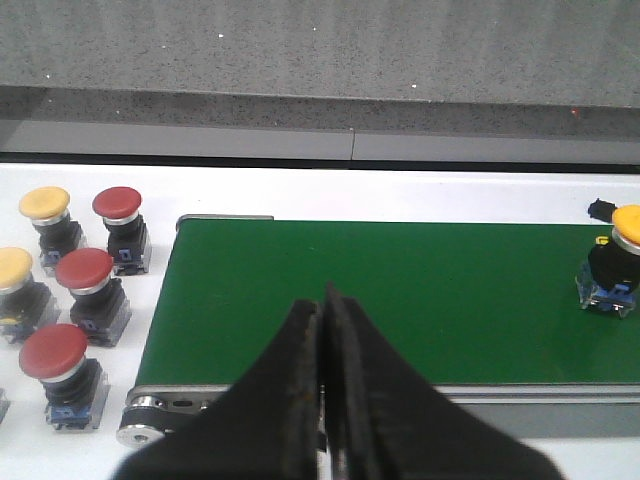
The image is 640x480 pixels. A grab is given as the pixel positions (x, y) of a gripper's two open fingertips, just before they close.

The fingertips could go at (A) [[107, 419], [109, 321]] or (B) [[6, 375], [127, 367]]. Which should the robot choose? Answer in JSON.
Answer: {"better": "B", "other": "slips"}

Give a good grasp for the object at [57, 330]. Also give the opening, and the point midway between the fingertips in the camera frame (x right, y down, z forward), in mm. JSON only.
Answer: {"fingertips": [[18, 377], [113, 370]], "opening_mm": 59, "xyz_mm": [-167, 103, 325]}

